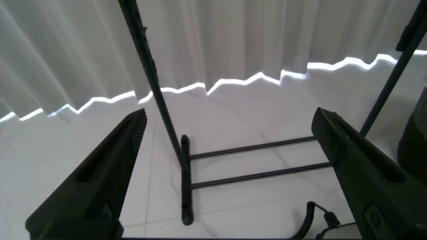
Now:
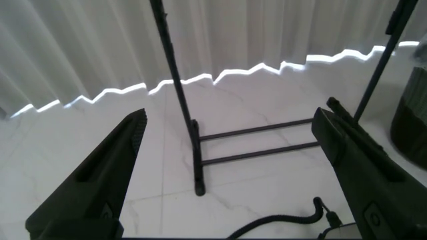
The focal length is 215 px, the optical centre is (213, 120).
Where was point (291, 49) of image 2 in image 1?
[291, 56]
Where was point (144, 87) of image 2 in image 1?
[134, 95]
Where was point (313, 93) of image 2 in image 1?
[314, 105]
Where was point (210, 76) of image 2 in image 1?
[203, 85]
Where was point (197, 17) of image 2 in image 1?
[190, 23]
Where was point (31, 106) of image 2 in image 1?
[13, 114]
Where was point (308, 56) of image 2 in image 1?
[309, 64]
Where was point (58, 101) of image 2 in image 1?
[41, 110]
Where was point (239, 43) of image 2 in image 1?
[236, 51]
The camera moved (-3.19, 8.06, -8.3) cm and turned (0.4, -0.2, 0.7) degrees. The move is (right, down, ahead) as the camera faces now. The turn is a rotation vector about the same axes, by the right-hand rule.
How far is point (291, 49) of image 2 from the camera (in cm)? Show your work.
Same point in image 1: (291, 56)
Lens distortion: small
With the camera's turn undone = (291, 56) rotated by (-0.4, 0.2, -0.7) degrees = (291, 57)
Parallax in y = 57 − 49 = 8 px, too small to triangulate
Depth by eye ≈ 136.0 cm
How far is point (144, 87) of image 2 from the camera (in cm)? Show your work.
Same point in image 1: (134, 95)
Lens distortion: small
With the camera's turn undone = (134, 95) rotated by (-0.4, 0.2, -0.7) degrees = (135, 98)
Parallax in y = 98 − 87 = 11 px
Pixels from centre = 98 − 120 = -22 px
Depth = (focal length × move down − pixels from centre × move ahead) / parallax = (215 × 8.06 − (-22) × (-8.3)) / 11 = (1732.9 − 182.6) / 11 = 1550.3 / 11 = 140.9 cm
